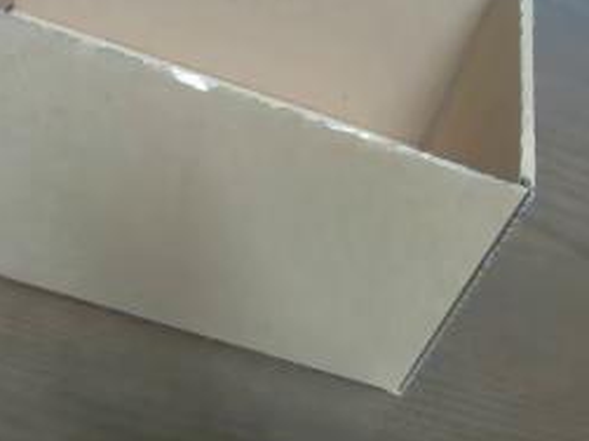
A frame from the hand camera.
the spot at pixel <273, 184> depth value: 19.4 cm
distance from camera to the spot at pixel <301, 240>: 20.6 cm
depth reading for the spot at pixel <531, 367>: 27.2 cm
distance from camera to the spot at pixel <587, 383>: 27.3 cm
